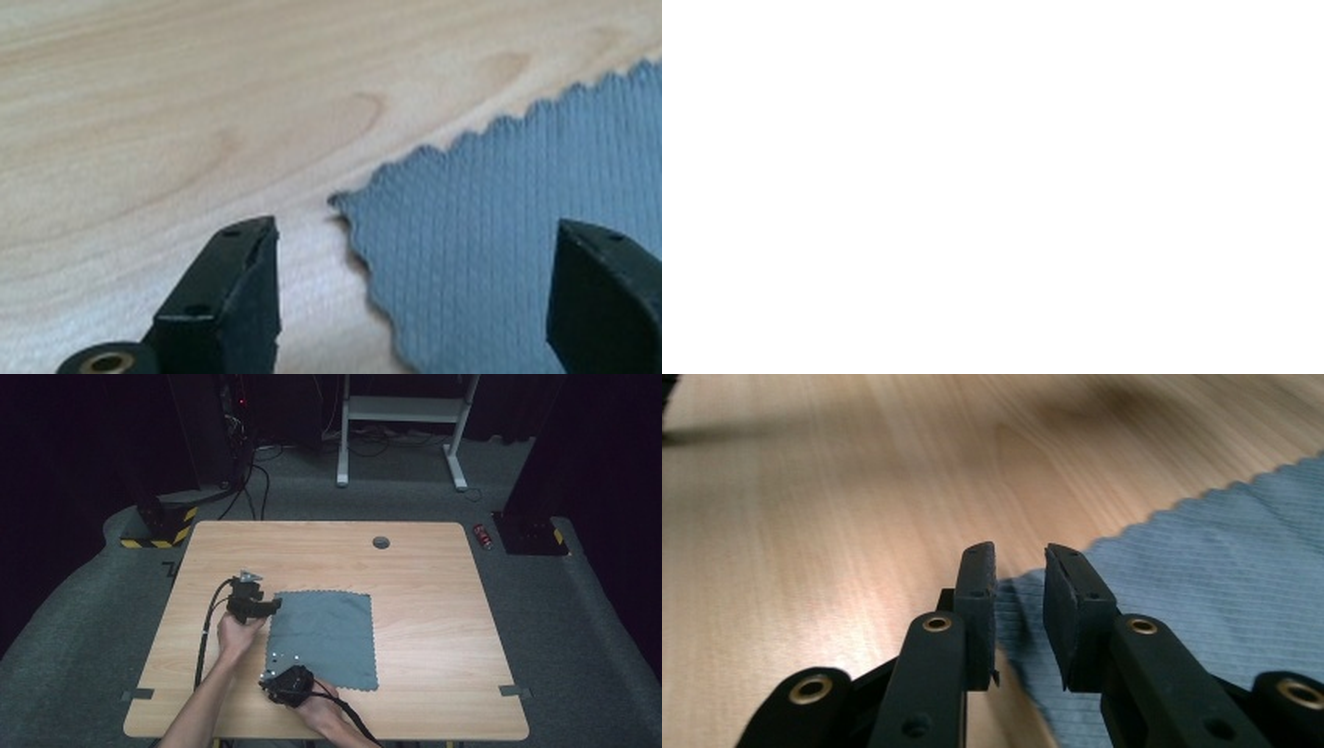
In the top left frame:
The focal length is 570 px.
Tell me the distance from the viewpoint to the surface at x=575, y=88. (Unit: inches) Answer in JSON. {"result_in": 6.7}
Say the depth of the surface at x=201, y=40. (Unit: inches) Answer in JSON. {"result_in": 6.7}
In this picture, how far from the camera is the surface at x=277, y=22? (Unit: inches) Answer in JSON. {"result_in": 6.9}
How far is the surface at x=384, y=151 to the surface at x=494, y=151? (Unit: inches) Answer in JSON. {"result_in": 1.2}
